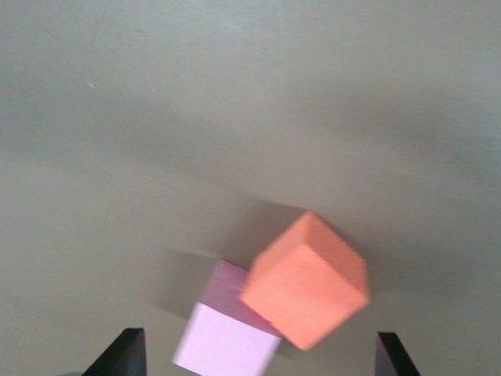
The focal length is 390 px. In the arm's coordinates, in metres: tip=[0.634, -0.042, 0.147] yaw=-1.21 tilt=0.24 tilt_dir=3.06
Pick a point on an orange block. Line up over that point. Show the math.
Orange block: at (308, 280)
Where the gripper would land: (286, 251)
Error right in the image: about 0.015 m
Error up in the image: about -0.017 m
Image right, in the arm's axes = (cos(yaw), sin(yaw)) = (cos(-1.21), sin(-1.21)) = (0.353, -0.936)
Image up, in the arm's axes = (-sin(yaw), cos(yaw)) = (0.936, 0.353)
Move = error right * image right + error up * image up = 0.015 * (0.353, -0.936) + (-0.017) * (0.936, 0.353) = (-0.011, -0.020) m
Target = tip + move = (0.634, -0.042) + (-0.011, -0.020) = (0.623, -0.062) m
Distance to move = sqrt((-0.011)^2 + (-0.020)^2) = 0.023 m
Lined up before moving (within 0.02 m)? 0.023 >= 0.02, so no
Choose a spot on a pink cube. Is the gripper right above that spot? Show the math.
Pink cube: at (227, 346)
Where the gripper would land: (286, 251)
Error right in the image: about -0.042 m
Error up in the image: about -0.072 m
Image right, in the arm's axes = (cos(yaw), sin(yaw)) = (cos(-1.21), sin(-1.21)) = (0.353, -0.936)
Image up, in the arm's axes = (-sin(yaw), cos(yaw)) = (0.936, 0.353)
Move = error right * image right + error up * image up = -0.042 * (0.353, -0.936) + (-0.072) * (0.936, 0.353) = (-0.082, 0.014) m
Target = tip + move = (0.634, -0.042) + (-0.082, 0.014) = (0.552, -0.028) m
Distance to move = sqrt((-0.082)^2 + 0.014^2) = 0.083 m
Lined up (within 0.02 m)? 0.083 >= 0.02, so no
